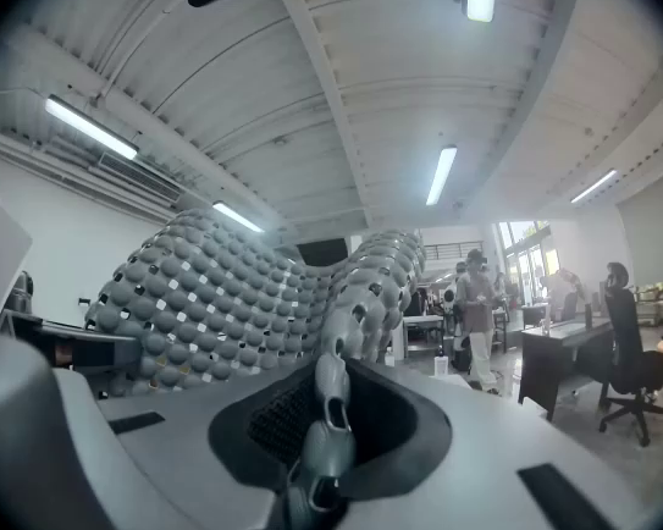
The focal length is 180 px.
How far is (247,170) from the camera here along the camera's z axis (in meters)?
2.162

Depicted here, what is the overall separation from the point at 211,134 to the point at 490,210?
15.848 ft

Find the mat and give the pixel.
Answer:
(329, 414)

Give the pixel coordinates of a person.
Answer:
[478, 316]

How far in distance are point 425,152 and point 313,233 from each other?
2.681 metres

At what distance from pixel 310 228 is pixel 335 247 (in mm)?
803

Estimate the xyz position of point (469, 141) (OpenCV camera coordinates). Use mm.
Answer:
(1618, -1488, 1620)

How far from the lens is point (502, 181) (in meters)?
2.171

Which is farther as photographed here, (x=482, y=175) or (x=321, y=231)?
(x=321, y=231)

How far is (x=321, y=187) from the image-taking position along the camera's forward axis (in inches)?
104.36

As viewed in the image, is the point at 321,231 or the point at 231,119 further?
the point at 321,231

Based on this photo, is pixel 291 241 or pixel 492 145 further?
pixel 291 241

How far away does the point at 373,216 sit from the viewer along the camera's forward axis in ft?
11.700

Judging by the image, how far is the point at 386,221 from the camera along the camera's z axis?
11.934 ft

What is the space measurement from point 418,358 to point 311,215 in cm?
315.1

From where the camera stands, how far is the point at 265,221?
3.496m

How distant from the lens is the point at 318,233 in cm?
393.9

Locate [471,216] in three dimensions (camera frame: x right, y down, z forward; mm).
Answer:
(2897, -1017, 3177)

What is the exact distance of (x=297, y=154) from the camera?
6.541 ft
